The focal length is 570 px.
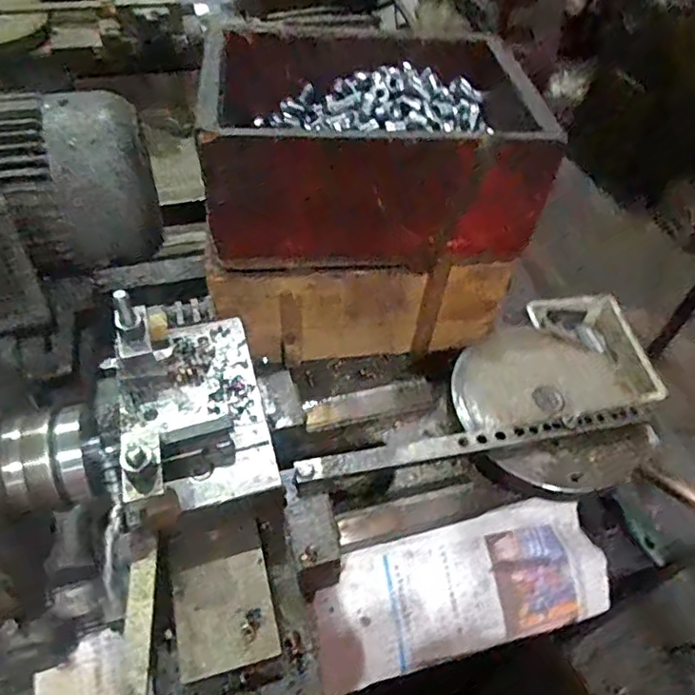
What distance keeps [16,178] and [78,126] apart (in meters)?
0.081

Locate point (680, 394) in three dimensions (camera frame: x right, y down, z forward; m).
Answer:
(1.099, 0.156, 1.882)

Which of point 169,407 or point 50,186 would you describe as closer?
point 169,407

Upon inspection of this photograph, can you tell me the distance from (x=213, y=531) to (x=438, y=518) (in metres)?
0.203

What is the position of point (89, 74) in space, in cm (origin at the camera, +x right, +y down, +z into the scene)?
(-52.7, -55.7, 116.2)

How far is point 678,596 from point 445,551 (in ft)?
3.402

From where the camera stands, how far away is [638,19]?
2.171 meters

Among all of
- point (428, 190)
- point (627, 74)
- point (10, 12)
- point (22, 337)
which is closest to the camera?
point (428, 190)

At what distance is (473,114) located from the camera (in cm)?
66.5

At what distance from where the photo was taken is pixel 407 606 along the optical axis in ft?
1.804

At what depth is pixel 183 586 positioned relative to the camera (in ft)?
1.364

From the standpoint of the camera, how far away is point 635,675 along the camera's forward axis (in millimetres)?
1140

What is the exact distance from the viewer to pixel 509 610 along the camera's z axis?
1.848 feet

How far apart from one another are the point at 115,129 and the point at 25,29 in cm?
72.9

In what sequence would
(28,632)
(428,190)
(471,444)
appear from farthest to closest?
(428,190) > (471,444) > (28,632)

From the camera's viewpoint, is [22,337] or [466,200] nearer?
[466,200]

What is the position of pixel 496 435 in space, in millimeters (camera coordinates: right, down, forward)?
(136, 81, 521)

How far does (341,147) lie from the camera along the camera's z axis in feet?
1.731

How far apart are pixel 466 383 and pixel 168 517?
312mm

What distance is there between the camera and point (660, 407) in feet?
6.462

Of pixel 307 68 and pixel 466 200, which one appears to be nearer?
pixel 466 200

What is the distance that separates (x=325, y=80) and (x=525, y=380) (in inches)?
17.28

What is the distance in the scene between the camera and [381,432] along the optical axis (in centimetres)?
58.8
